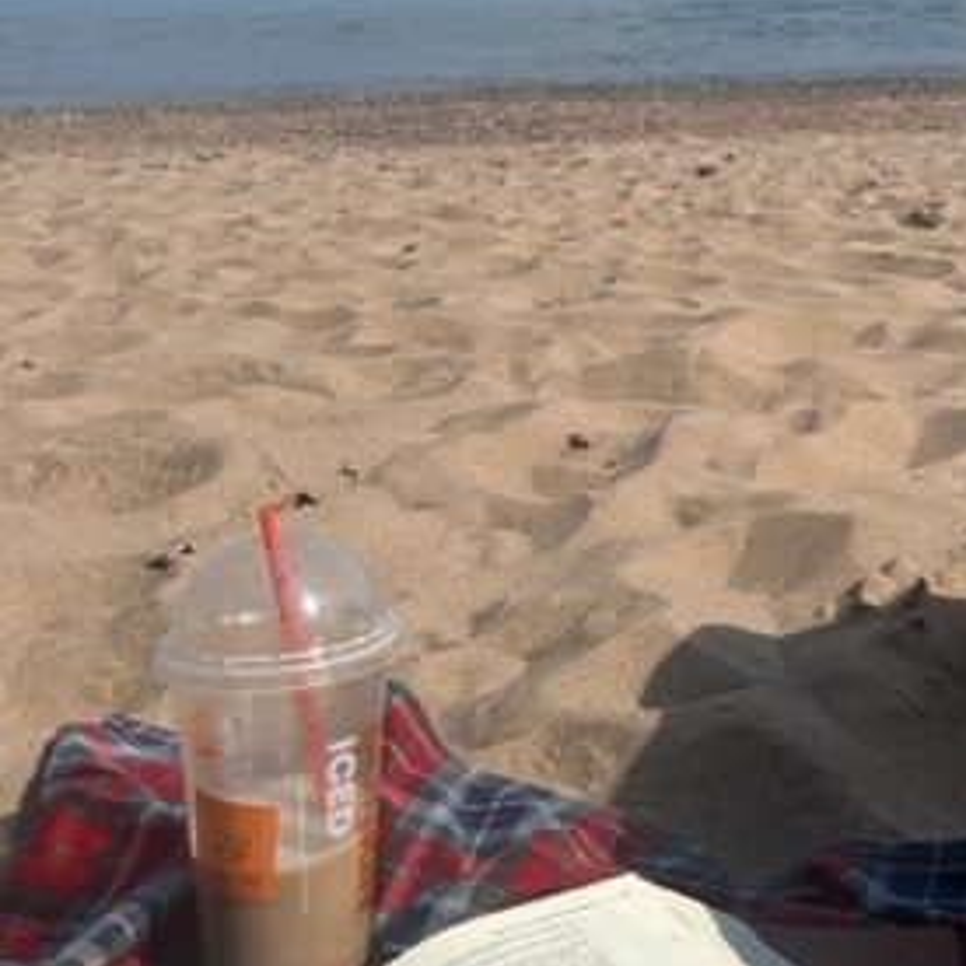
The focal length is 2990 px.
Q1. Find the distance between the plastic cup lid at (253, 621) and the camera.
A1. The depth is 122.7 cm.

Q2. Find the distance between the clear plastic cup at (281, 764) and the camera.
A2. The depth is 121.8 cm.

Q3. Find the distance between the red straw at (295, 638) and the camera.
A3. The depth is 121.7 cm.

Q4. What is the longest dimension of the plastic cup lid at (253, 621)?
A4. Around 9.5 cm, longest side.

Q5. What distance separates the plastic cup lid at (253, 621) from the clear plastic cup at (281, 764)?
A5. Approximately 6.0 cm.

